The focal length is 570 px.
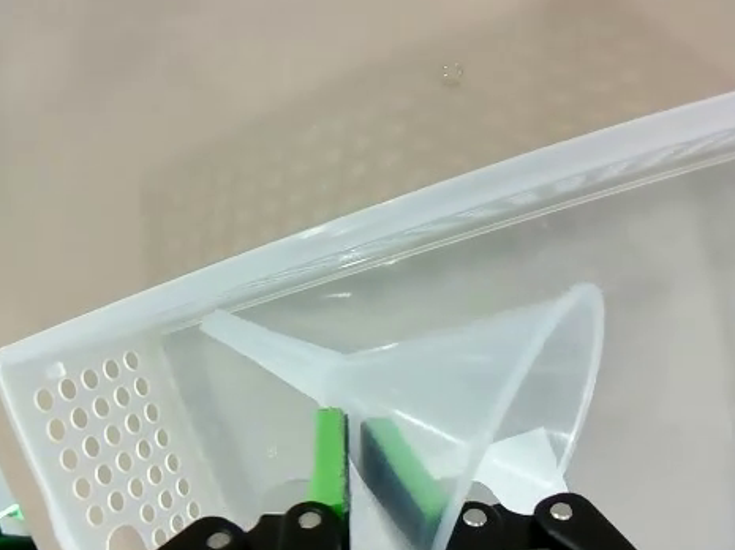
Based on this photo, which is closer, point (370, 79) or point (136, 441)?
point (370, 79)

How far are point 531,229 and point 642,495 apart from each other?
0.343 feet

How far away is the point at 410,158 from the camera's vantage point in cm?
19.0

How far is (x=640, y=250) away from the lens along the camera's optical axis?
170mm

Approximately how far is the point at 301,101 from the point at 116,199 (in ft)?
0.315

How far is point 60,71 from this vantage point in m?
0.232

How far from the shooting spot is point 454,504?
0.346 ft

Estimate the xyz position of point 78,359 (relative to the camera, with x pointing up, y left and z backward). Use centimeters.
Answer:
(-3.2, 11.1, -19.9)

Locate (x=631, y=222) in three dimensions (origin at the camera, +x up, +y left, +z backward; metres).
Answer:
(0.017, -0.084, -0.170)

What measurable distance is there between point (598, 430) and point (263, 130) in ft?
0.526

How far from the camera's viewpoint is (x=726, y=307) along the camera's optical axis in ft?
0.535

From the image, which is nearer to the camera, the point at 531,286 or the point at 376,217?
the point at 376,217

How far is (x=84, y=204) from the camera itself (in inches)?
9.39

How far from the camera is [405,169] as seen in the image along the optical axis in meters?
0.191

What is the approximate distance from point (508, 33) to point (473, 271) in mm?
80

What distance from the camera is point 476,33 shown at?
0.175m

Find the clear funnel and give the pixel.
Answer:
(500, 372)

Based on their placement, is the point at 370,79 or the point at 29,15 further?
the point at 29,15
